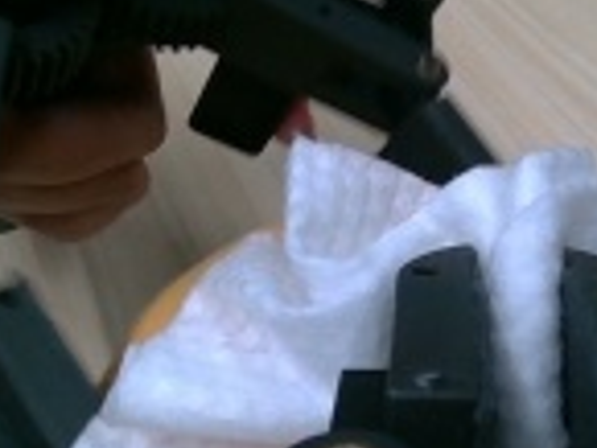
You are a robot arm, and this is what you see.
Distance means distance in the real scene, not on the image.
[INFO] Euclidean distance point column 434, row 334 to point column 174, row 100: 9.8 in
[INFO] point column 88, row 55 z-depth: 6.5 in
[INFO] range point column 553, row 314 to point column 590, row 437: 0.7 in
